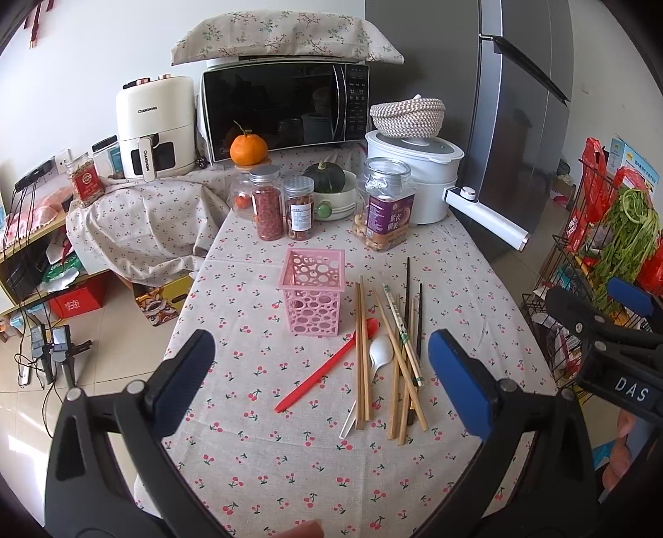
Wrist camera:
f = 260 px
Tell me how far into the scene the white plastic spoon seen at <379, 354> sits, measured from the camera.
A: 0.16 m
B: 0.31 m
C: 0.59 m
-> B
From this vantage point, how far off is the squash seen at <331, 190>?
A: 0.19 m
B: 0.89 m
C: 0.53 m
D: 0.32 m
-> C
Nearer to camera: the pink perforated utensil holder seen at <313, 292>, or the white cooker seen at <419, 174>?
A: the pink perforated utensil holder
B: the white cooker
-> A
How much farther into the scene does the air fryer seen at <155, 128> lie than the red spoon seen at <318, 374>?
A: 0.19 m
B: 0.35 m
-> A
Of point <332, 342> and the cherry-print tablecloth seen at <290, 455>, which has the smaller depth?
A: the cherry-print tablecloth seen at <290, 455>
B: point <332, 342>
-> A
